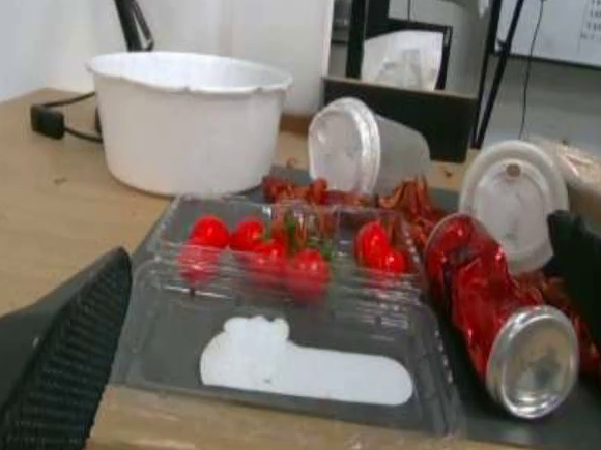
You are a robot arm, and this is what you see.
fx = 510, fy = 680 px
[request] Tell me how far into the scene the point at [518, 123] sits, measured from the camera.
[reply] Around 112 in
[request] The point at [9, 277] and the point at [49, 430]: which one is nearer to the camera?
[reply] The point at [49, 430]
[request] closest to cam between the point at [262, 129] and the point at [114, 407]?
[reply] The point at [114, 407]
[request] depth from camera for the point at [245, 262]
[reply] Around 14 in
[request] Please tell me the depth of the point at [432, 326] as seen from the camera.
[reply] Around 12 in
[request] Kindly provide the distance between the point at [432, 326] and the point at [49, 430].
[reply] Around 10 in
